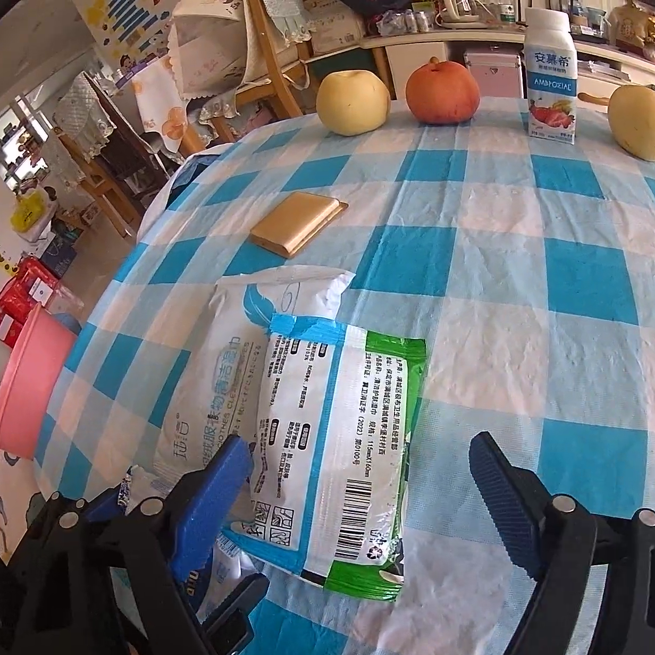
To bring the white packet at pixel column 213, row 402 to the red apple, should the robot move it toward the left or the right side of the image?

right

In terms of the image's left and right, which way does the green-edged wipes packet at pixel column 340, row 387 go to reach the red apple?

right

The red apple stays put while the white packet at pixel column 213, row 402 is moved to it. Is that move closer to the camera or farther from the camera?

farther

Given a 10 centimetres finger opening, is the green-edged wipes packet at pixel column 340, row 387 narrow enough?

yes

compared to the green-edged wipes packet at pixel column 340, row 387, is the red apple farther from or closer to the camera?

farther

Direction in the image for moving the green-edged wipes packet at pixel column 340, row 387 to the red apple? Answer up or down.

up

